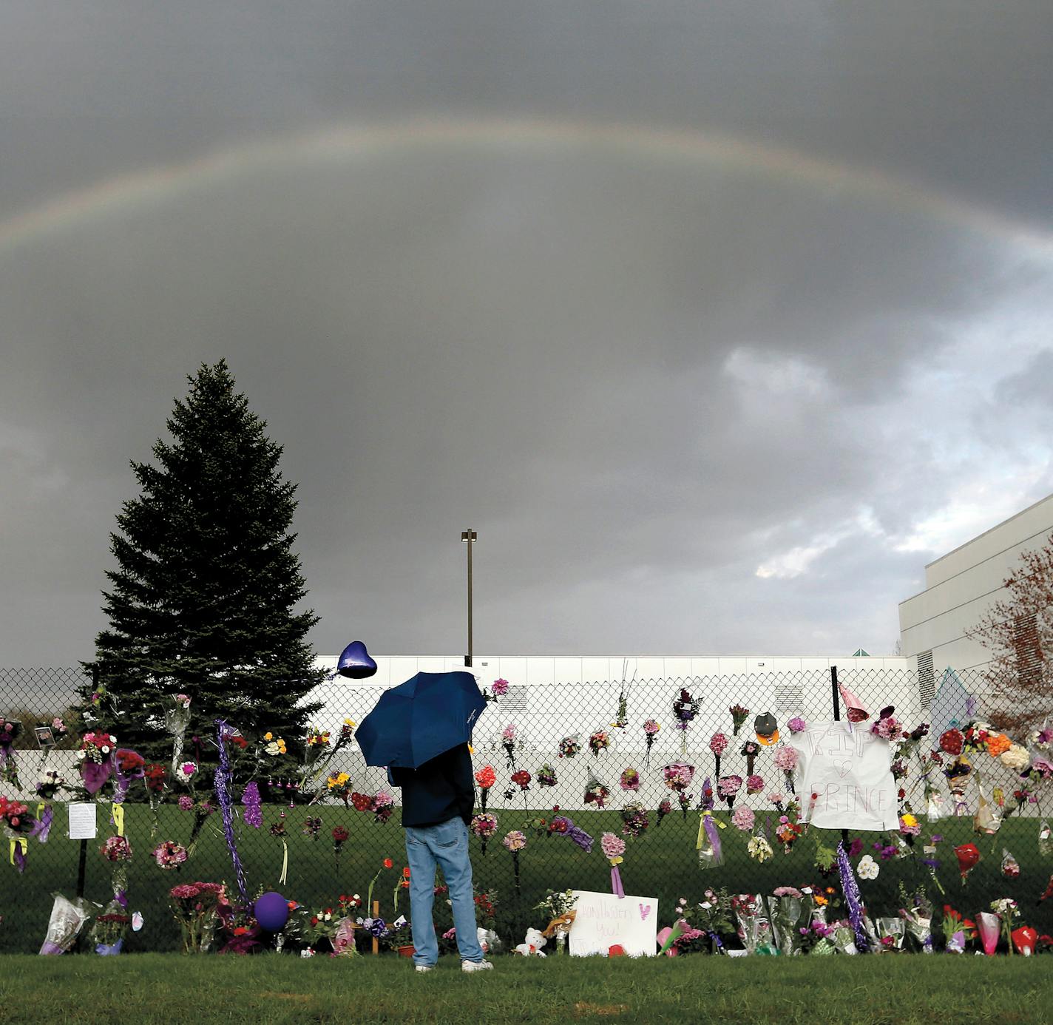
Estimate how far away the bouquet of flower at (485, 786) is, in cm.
821.1
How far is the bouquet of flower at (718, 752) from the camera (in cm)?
794.5
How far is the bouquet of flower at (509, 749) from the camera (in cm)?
850.0
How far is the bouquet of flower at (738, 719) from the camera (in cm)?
796.5
